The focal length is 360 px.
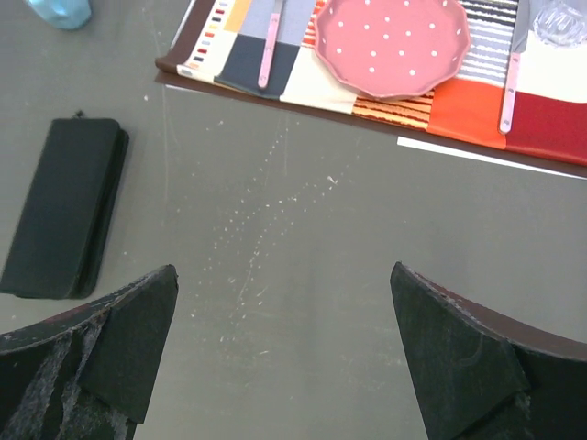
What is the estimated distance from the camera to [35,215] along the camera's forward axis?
1.351 feet

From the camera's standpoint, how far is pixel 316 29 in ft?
1.514

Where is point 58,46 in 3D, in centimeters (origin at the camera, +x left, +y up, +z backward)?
(34.1, 25.6, -51.5)

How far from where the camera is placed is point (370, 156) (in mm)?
434

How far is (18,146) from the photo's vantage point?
0.470m

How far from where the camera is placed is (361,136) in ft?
1.450

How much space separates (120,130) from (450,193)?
1.325 feet

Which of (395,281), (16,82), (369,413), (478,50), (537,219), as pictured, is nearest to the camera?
(395,281)

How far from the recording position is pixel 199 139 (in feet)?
1.492

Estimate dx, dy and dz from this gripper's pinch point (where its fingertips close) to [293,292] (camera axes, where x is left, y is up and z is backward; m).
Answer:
(-0.003, -0.056, -0.245)

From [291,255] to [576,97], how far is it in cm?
39.4

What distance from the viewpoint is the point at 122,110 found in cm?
47.5

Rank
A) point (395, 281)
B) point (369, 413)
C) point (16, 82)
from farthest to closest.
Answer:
1. point (16, 82)
2. point (369, 413)
3. point (395, 281)

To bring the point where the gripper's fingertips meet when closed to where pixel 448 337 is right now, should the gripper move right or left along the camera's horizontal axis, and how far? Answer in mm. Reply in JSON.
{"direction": "right", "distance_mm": 46}

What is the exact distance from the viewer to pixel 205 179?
0.439m

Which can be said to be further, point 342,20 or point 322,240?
point 342,20

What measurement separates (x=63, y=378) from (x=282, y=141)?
398 mm

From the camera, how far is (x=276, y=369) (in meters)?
0.372

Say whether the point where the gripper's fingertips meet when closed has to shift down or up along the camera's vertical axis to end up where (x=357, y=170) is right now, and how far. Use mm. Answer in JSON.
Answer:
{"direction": "up", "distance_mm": 84}

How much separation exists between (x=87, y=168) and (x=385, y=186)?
353 millimetres

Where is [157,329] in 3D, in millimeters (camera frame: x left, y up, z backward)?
(48, -37, -125)

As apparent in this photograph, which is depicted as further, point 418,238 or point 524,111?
point 524,111

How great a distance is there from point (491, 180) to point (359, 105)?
0.585ft

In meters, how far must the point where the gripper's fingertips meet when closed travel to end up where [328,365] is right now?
0.258

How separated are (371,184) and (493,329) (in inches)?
13.75

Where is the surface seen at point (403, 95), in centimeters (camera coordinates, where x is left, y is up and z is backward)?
(-13.3, 15.4, -43.3)

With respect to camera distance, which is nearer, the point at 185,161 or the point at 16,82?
the point at 185,161
